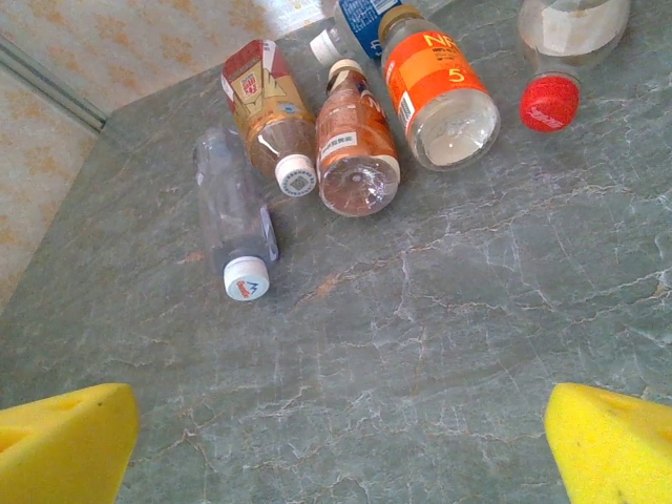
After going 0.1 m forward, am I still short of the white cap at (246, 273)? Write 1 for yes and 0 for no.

1

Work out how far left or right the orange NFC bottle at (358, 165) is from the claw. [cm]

1.1 cm right.

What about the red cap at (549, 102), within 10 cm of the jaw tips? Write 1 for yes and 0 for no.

0

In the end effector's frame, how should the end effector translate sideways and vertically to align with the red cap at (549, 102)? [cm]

11.6 cm right, 4.7 cm up.

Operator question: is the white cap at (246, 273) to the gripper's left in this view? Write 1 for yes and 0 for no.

1

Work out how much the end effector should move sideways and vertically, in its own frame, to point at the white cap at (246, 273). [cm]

6.7 cm left, 7.0 cm down.

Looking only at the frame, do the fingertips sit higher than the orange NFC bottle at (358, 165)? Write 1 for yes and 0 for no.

0.

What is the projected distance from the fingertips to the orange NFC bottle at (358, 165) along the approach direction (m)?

0.191 m.

